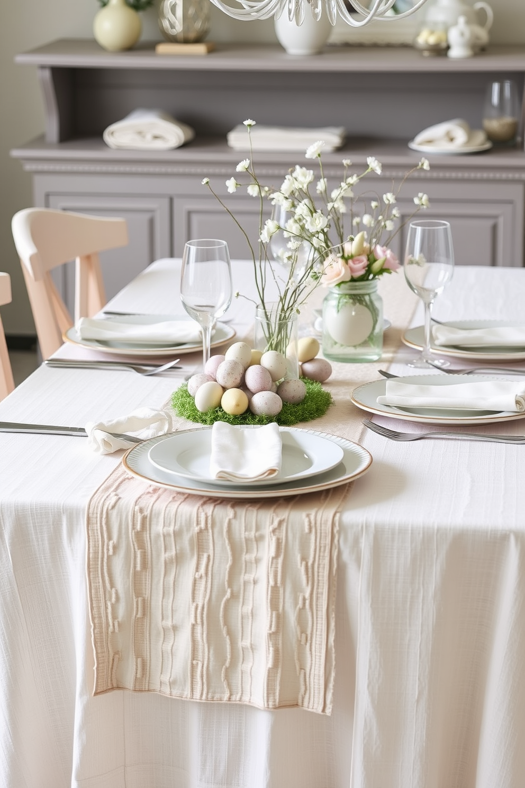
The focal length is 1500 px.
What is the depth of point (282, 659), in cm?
173.1
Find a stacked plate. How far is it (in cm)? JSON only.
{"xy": [293, 477], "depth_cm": 175.2}
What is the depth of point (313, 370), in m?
2.144
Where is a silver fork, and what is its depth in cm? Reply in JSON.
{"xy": [111, 365], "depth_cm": 224.5}
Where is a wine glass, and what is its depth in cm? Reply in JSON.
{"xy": [428, 274], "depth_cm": 217.1}
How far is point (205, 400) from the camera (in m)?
1.990
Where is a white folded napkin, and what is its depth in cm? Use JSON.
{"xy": [139, 332], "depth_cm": 234.3}
